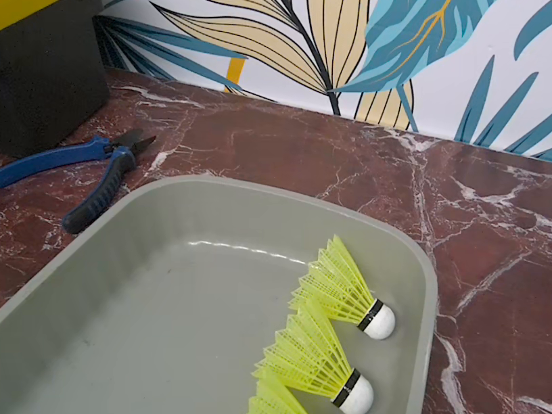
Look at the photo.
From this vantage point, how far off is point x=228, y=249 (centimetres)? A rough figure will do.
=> 42 cm
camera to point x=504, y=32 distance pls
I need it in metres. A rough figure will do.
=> 0.50 m
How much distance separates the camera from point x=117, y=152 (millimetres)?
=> 511 mm
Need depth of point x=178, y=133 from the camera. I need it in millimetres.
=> 578 mm
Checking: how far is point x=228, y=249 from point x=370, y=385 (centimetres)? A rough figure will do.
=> 18 cm
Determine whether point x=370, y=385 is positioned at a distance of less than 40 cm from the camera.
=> yes
